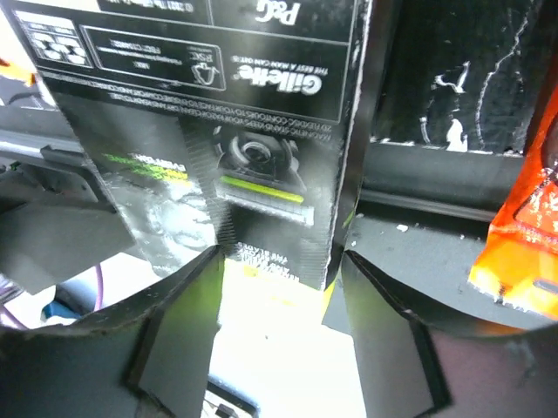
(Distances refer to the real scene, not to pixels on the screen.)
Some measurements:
The point at [99, 32] and the point at [452, 78] are 11.4 cm apart.
When the point at [452, 78] and the point at [276, 395] are compared by camera distance, the farther is the point at [276, 395].
The estimated depth of the point at [496, 20] from the camera is 10.5 cm.
Subtracting the depth of the point at [338, 184] from that of the point at [422, 279] gives 8.8 cm.
Measured from the camera, the point at [291, 20] is 7.1 cm away.
The camera sees the point at [99, 32] at a depth of 9.0 cm.
